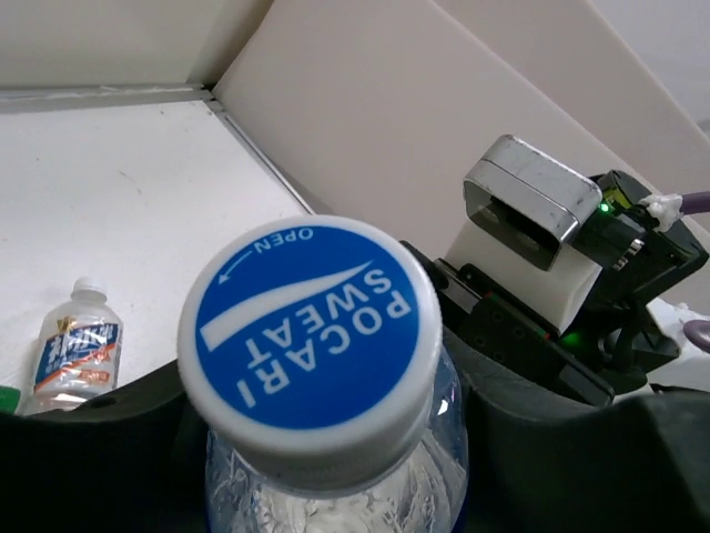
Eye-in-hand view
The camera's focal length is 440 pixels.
The camera is separated from the surface at x=689, y=363 by thirty-one centimetres.
The surface at x=476, y=405 appears at a camera distance of seven centimetres.
Of the surface at x=222, y=130 and the surface at x=368, y=340, the one nearer the lens is the surface at x=368, y=340.
